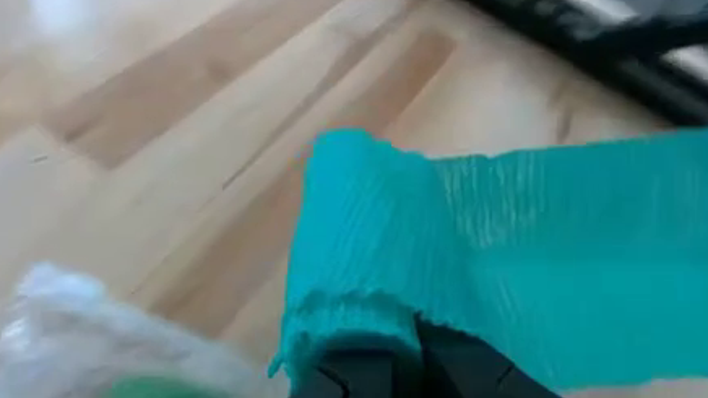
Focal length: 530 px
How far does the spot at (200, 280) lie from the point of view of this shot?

Approx. 22 cm

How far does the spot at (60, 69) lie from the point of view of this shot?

Approx. 27 cm

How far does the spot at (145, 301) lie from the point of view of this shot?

Approx. 21 cm

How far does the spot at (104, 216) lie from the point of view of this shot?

Approx. 23 cm

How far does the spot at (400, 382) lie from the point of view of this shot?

Approx. 8 cm

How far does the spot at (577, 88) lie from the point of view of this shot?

Approx. 43 cm

